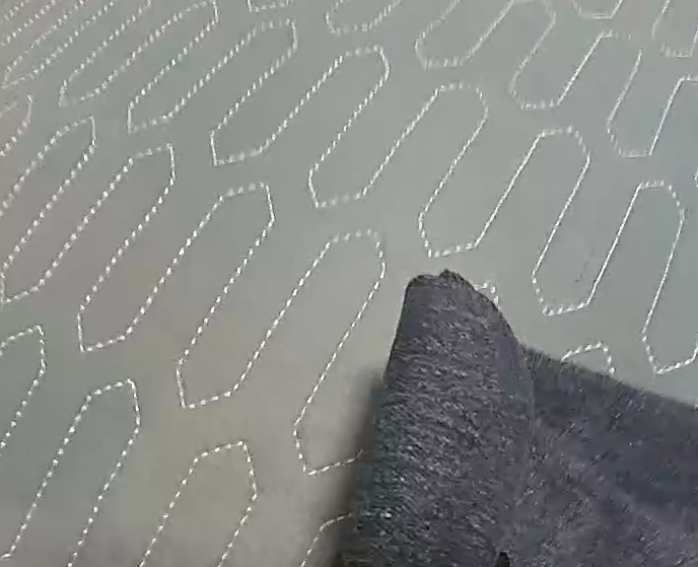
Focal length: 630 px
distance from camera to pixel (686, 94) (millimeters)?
196 millimeters

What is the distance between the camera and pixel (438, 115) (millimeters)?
183 millimeters

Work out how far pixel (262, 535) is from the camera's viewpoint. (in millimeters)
127 millimeters

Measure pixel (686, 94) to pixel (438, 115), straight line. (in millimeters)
94 millimeters

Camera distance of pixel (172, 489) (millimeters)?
132 millimeters

